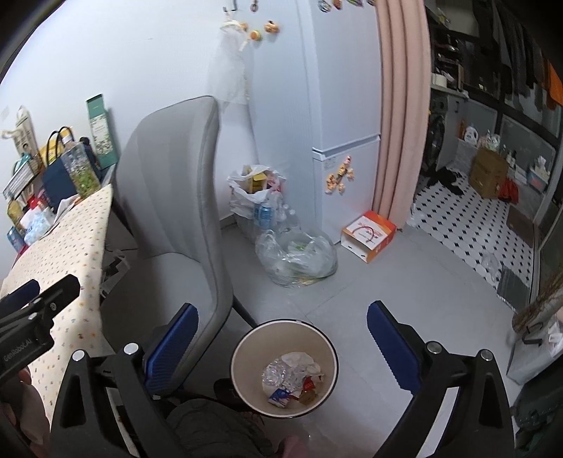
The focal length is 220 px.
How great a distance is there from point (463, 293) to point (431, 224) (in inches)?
22.39

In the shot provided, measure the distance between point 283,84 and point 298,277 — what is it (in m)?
0.862

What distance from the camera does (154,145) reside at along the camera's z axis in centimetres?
49.6

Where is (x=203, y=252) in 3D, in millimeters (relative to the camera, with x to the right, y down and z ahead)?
(-163, 22, 435)

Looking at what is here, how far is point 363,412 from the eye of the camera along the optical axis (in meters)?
0.585

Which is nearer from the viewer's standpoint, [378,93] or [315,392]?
[315,392]

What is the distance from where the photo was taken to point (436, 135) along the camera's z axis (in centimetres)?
121.4

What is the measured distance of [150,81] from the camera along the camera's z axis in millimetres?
657

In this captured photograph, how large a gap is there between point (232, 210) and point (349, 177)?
2.045 feet

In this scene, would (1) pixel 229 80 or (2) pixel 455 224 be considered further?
(2) pixel 455 224

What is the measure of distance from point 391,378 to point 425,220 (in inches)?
43.23

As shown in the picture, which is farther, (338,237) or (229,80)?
(338,237)

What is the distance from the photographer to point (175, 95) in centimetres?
77.5

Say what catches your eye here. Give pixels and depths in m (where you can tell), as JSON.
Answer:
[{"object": "round waste bin", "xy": [243, 356], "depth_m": 0.477}, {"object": "collected trash", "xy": [292, 375], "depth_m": 0.584}, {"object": "orange-and-white box", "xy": [369, 236], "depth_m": 1.087}, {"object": "clear plastic bag", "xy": [296, 255]}, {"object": "white refrigerator", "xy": [345, 123], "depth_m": 0.756}, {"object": "pink curtain", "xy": [401, 106], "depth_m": 0.735}]

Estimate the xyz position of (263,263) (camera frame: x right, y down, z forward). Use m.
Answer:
(-0.081, 0.100, 1.003)

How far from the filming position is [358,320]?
87.6 centimetres

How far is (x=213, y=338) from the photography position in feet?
1.661

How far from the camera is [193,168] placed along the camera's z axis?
353mm
